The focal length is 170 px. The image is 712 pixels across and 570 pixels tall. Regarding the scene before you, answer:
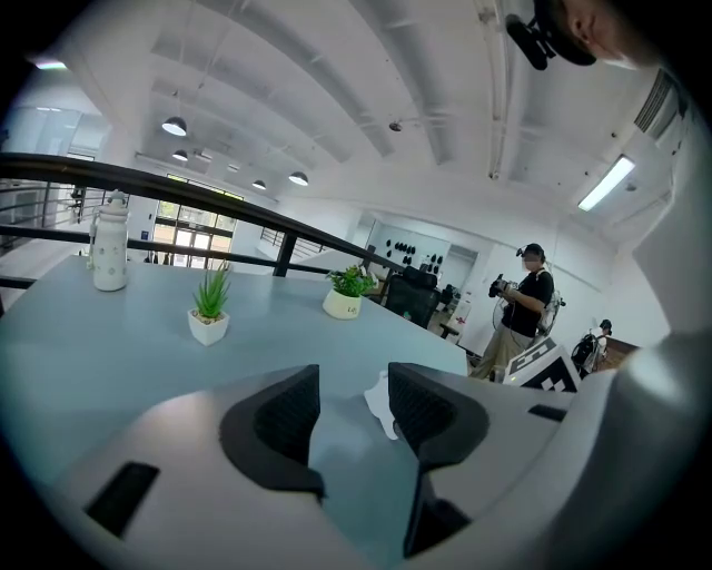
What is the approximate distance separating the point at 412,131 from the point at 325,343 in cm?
395.2

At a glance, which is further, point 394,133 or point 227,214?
point 394,133

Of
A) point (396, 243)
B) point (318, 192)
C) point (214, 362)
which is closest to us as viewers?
point (214, 362)

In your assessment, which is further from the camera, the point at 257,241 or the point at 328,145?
the point at 257,241

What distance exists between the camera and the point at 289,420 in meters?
0.062

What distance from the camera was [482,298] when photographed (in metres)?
2.930

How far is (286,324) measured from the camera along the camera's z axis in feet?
1.255

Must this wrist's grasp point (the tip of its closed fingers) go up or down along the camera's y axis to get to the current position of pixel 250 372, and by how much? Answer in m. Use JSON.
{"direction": "down", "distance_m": 0.081}

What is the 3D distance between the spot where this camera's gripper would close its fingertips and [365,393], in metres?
0.179

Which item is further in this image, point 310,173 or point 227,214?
point 310,173

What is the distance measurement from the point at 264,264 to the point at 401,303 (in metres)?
1.183

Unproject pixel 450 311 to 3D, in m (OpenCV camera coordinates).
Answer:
(2.798, 0.851, 4.639)

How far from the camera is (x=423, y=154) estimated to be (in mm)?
3064

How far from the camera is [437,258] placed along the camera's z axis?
15.878 feet

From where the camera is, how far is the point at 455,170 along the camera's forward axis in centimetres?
294.1

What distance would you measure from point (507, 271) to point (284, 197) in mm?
6950

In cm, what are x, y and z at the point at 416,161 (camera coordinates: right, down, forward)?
(142.5, -287.9, 337.8)

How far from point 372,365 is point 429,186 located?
4.025 metres

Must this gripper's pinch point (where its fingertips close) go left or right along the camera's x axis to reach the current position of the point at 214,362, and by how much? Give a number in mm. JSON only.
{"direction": "left", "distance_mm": 218}

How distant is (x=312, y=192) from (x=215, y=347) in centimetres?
589.4

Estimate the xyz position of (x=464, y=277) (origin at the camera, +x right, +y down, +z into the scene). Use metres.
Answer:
(3.182, -0.150, 4.480)

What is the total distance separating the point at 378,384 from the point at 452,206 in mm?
3791

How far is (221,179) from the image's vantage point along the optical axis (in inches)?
164.23

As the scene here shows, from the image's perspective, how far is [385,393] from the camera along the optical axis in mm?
212

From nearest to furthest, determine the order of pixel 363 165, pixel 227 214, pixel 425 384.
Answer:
pixel 425 384 → pixel 227 214 → pixel 363 165

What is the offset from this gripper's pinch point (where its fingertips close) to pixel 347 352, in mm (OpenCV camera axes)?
(-28, 105, 257)

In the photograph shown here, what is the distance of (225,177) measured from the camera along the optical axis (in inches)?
164.44
